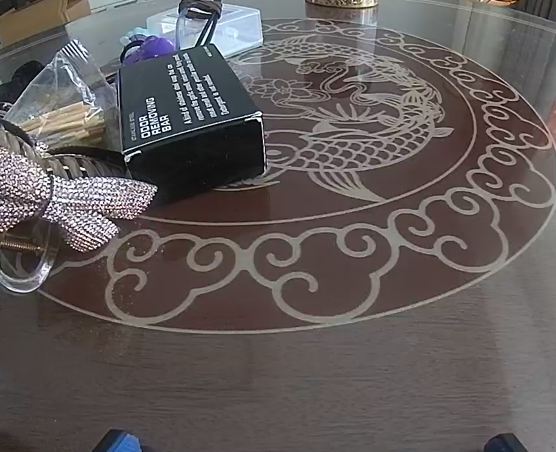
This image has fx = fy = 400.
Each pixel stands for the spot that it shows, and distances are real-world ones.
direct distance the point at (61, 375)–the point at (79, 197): 65 millimetres
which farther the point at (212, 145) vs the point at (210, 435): the point at (212, 145)
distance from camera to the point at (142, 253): 161 millimetres
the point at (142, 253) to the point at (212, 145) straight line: 52 millimetres
